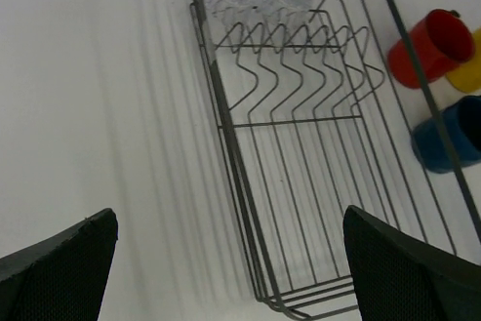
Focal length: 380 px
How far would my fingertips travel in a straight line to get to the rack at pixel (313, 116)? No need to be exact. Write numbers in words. thirty-eight centimetres
